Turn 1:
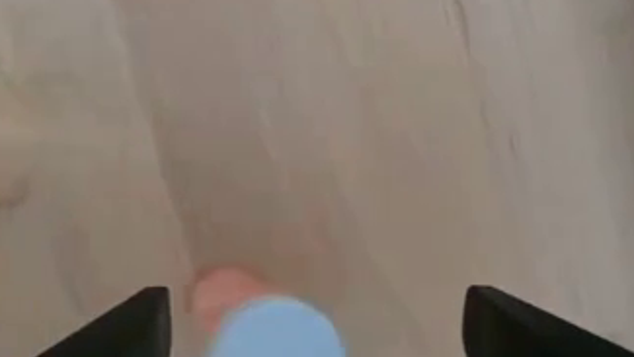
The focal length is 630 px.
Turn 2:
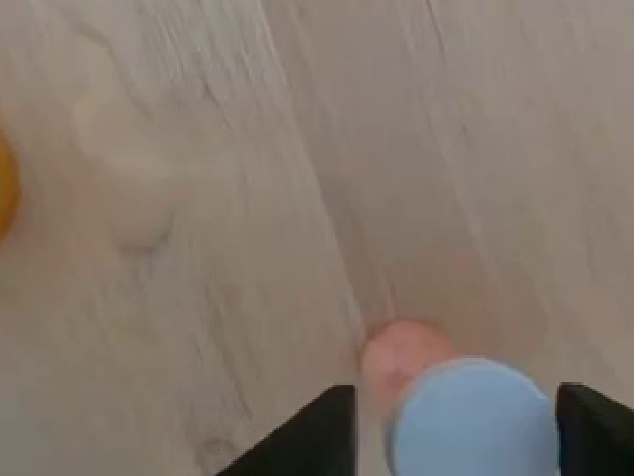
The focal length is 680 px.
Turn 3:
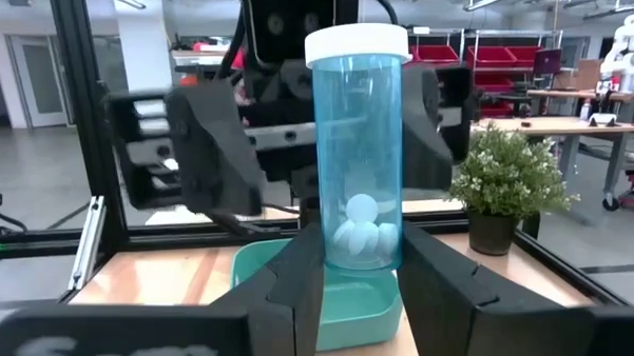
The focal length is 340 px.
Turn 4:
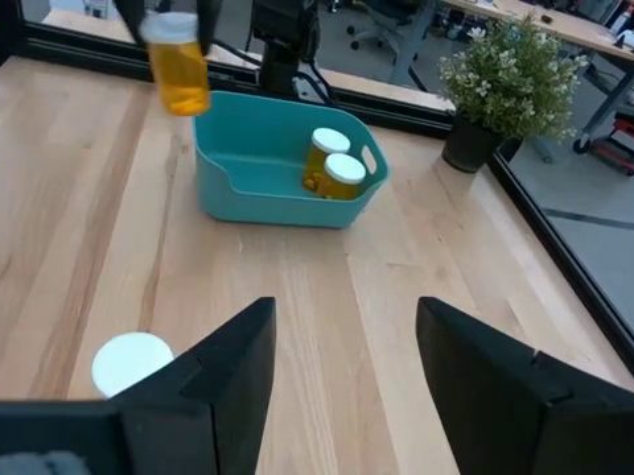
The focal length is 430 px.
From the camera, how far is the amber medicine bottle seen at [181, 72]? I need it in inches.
about 12.5 in
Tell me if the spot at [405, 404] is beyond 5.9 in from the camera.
yes
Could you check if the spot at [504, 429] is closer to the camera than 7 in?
yes
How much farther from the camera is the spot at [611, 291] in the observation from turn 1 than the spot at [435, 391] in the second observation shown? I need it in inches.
4.4 in
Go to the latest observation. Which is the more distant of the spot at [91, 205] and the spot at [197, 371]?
the spot at [91, 205]
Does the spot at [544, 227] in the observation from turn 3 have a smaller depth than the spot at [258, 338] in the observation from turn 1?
no
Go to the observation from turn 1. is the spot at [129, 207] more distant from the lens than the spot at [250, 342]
yes
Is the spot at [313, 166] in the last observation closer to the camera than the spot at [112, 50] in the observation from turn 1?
no
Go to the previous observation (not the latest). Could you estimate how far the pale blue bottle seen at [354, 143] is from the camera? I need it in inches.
about 3.5 in
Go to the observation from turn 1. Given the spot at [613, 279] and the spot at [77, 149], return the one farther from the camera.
the spot at [613, 279]
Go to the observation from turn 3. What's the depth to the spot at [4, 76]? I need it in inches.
about 183.7 in
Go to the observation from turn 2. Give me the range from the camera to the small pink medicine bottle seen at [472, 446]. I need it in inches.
about 3.7 in
